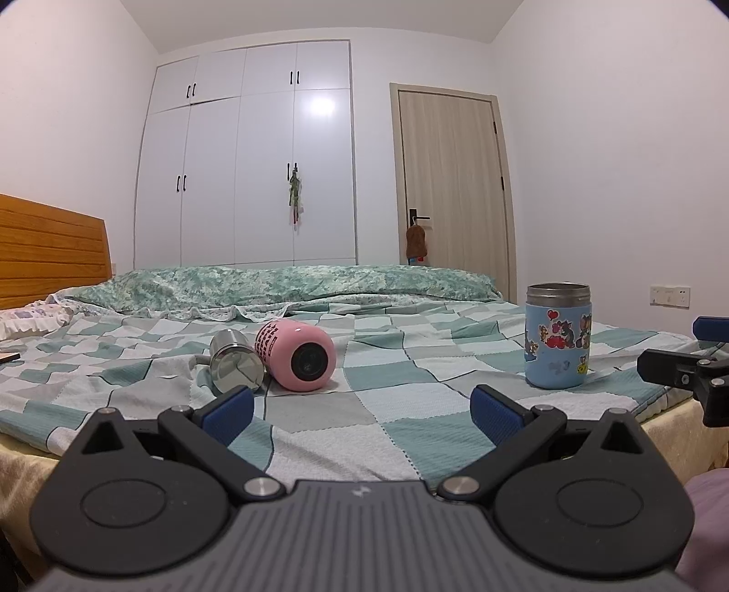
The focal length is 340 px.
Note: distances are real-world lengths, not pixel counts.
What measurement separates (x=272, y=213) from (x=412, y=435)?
88.05 inches

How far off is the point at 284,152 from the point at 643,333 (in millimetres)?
2367

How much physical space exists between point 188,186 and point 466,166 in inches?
82.46

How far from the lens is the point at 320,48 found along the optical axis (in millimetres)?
2184

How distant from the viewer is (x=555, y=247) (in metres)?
1.985

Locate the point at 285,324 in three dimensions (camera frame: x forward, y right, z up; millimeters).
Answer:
(410, -96, -27)

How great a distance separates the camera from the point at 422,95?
7.533 feet

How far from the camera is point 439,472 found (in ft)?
0.624

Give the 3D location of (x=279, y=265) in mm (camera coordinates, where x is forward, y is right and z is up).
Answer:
(2285, -577, 256)

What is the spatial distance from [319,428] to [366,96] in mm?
2598

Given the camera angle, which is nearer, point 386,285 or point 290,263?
point 386,285

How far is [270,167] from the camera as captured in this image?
2.229 m

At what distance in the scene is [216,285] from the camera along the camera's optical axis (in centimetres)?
122.1

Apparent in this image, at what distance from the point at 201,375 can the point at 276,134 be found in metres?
2.302

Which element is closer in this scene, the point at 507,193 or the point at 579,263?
the point at 579,263

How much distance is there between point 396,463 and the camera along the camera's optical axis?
204mm

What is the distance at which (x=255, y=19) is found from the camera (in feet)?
6.363

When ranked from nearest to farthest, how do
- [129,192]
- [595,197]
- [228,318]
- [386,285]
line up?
[228,318] → [386,285] → [595,197] → [129,192]

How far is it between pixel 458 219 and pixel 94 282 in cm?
248.2

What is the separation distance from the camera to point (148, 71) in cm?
193.9

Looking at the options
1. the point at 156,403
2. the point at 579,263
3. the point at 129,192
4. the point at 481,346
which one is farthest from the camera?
the point at 129,192

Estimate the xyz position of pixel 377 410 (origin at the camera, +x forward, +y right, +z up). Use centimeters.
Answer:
(31.3, 1.3, -10.2)

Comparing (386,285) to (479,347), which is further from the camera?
(386,285)
